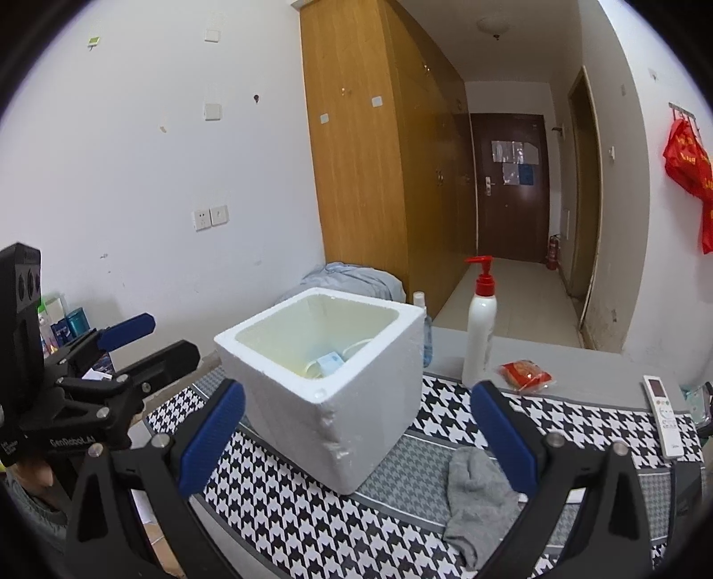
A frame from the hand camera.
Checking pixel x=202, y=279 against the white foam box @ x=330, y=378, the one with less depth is the white foam box @ x=330, y=378.
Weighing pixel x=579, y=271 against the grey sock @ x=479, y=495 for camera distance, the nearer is the grey sock @ x=479, y=495.
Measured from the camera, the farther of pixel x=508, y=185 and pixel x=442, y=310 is pixel x=508, y=185.
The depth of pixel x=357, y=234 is 63.5 inches.
